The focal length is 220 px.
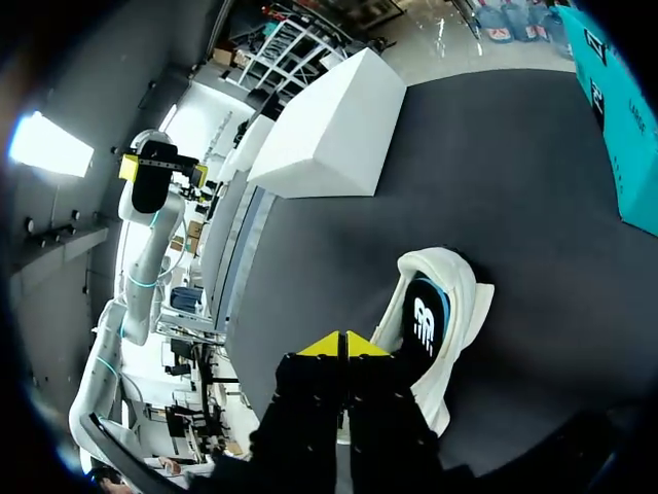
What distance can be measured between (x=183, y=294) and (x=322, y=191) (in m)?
3.459

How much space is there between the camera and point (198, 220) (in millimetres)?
3503

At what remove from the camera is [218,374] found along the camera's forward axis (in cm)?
315.5

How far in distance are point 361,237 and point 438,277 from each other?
0.232 meters

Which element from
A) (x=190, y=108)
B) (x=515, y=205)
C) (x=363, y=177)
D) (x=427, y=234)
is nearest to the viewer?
(x=515, y=205)

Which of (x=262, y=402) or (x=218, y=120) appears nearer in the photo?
(x=262, y=402)

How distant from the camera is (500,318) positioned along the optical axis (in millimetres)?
185

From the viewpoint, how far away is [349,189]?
384 millimetres

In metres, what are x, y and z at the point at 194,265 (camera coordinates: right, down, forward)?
(-2.974, 0.230, 3.546)

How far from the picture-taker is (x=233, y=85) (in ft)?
10.276

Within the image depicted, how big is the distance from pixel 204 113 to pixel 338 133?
15.882ft

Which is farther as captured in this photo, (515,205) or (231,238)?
(231,238)

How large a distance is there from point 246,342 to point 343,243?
0.513 metres

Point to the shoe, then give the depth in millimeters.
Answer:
(441, 314), 162 millimeters

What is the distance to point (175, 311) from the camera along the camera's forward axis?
1.496 metres

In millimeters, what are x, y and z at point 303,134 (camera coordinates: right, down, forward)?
(-72, -209, 334)

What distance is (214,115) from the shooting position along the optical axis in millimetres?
3205

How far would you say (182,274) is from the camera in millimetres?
3478
